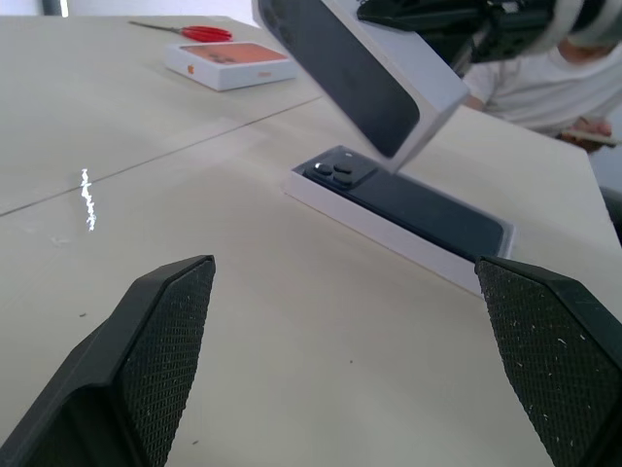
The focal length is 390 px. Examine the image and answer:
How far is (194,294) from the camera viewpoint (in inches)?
3.48

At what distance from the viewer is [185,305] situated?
81 mm

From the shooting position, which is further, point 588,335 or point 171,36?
point 171,36

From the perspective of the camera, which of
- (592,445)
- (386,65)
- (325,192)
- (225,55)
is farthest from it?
(225,55)

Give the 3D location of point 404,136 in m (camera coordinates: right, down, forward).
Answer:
(0.056, -0.056, 0.223)

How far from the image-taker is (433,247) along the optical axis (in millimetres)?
266

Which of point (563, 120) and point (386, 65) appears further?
point (563, 120)

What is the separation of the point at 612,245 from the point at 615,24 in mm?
232

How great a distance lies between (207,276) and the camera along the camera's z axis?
98 mm

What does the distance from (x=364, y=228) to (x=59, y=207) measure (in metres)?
0.206

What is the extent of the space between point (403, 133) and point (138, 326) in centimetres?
19.4

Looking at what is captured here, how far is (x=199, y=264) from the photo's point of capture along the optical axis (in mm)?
95

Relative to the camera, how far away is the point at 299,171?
1.000 ft

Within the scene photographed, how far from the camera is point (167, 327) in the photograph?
0.072m

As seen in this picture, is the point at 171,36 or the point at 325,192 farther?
the point at 171,36

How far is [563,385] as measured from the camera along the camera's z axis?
0.224ft

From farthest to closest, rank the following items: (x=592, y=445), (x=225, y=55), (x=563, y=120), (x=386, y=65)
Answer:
1. (x=563, y=120)
2. (x=225, y=55)
3. (x=386, y=65)
4. (x=592, y=445)

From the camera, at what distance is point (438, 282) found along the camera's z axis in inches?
10.40

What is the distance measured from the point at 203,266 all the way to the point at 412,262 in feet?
0.688

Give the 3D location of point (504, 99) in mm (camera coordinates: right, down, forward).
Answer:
(494, -337, 953)

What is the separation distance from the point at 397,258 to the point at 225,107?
270 mm

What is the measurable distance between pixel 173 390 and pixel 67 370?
21mm

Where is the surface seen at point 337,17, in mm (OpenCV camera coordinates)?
(16, -120, 212)
